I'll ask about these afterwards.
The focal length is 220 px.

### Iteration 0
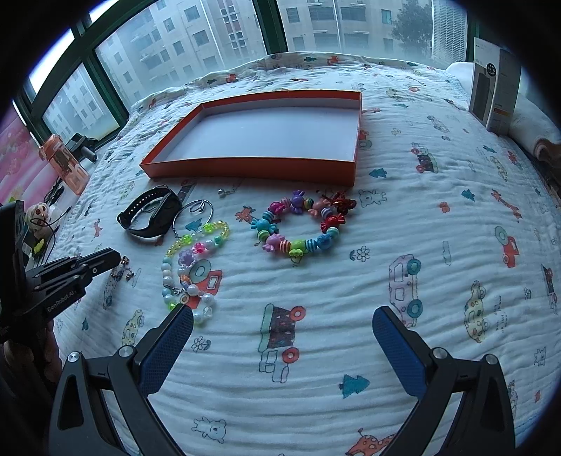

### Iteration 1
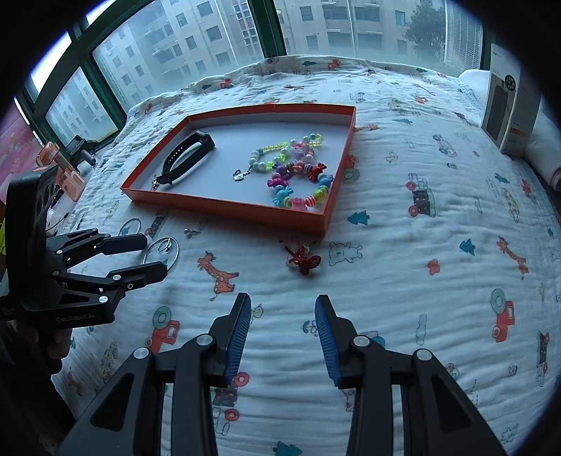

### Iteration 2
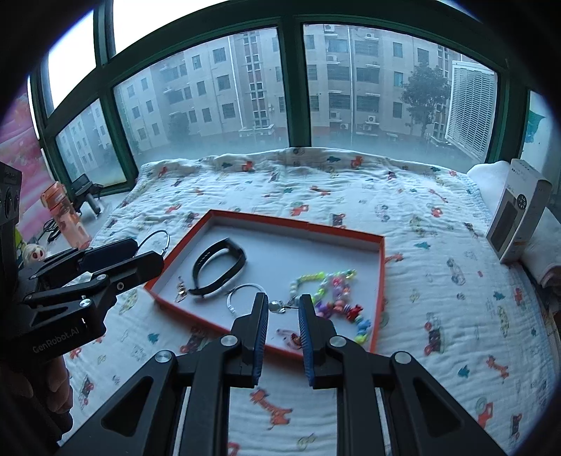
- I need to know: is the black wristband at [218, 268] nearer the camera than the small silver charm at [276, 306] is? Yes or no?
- No.
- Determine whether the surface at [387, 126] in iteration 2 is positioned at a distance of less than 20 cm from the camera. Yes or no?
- No.
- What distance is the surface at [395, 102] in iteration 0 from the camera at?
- 27.8 cm or so.
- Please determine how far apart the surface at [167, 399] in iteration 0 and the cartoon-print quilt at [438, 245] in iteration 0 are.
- Roughly 25.1 cm in a straight line.
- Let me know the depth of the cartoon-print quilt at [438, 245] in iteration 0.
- It's 14.3 cm away.
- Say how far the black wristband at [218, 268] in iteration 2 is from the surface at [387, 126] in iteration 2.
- Straight line: 51.4 cm.
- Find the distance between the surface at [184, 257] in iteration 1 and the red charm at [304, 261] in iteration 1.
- ~11.7 cm
